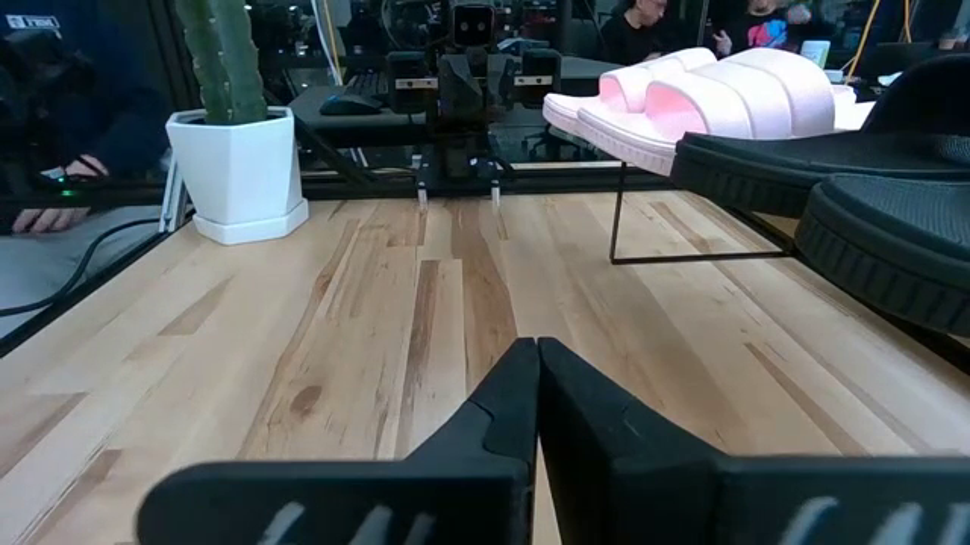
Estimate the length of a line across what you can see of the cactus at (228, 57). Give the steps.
Physical size ≈ 6.8 cm
Opposite edges: (194, 66), (257, 51)
Size in the image = √((257 − 194)² + (66 − 51)²) = 65 px
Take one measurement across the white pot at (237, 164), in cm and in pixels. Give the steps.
Physical size ≈ 13.5 cm
Opposite edges: (230, 125), (249, 240)
Size in the image = √((249 − 230)² + (240 − 125)²) = 117 px
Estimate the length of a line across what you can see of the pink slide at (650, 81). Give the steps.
Physical size ≈ 10.9 cm
Opposite edges: (546, 118), (715, 59)
Size in the image = √((715 − 546)² + (118 − 59)²) = 179 px
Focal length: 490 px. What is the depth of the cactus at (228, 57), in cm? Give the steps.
Distance from the camera = focal length × physical size ÷ size in the image = 490 × 6.8 ÷ 65 = 51.3 cm
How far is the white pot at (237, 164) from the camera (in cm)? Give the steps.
Distance from the camera = focal length × physical size ÷ size in the image = 490 × 13.5 ÷ 117 = 56.5 cm
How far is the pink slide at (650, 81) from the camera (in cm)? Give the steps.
Distance from the camera = focal length × physical size ÷ size in the image = 490 × 10.9 ÷ 179 = 29.8 cm
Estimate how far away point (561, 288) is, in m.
0.479
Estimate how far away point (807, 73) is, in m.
0.260
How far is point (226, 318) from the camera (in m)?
0.430
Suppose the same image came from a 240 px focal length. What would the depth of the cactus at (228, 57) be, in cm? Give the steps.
Distance from the camera = focal length × physical size ÷ size in the image = 240 × 6.8 ÷ 65 = 25.1 cm
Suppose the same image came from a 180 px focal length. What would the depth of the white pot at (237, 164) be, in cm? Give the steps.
Distance from the camera = focal length × physical size ÷ size in the image = 180 × 13.5 ÷ 117 = 20.8 cm
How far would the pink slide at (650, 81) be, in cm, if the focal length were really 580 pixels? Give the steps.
Distance from the camera = focal length × physical size ÷ size in the image = 580 × 10.9 ÷ 179 = 35.3 cm
